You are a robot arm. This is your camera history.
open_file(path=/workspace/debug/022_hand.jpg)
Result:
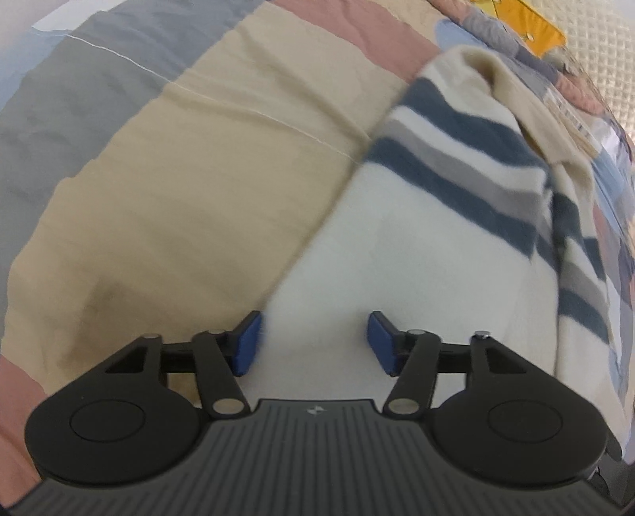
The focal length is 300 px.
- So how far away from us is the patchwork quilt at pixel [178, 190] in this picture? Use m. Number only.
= 0.183
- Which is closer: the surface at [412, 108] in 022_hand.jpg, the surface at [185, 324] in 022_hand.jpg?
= surface at [185, 324] in 022_hand.jpg
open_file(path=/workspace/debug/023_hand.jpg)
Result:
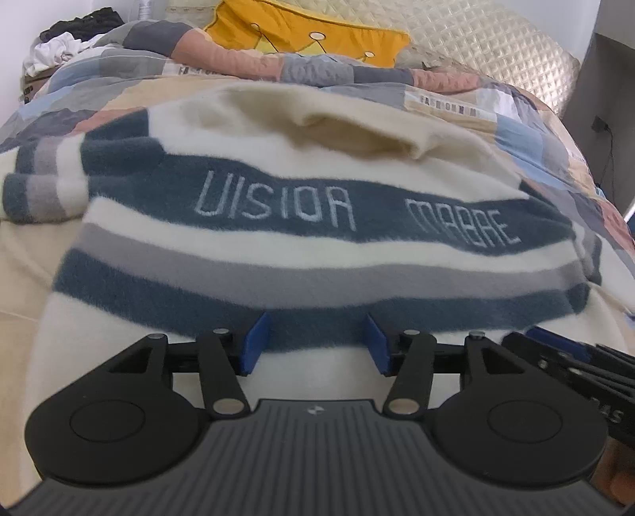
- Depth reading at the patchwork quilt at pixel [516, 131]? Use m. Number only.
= 0.589
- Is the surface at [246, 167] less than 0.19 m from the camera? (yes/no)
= no
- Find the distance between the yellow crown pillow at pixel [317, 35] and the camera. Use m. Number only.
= 0.732
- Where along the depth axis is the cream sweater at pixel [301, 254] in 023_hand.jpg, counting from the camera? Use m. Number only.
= 0.195
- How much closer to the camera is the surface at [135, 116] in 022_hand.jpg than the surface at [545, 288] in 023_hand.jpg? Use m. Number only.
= 0.031
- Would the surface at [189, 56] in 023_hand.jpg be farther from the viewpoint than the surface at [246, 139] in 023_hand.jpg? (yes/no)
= yes
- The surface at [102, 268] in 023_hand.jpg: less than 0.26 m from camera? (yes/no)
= yes
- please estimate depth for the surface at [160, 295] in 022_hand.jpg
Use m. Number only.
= 0.158
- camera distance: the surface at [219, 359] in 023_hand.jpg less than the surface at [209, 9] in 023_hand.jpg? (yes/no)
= yes
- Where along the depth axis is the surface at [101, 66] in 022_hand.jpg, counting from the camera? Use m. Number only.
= 0.181
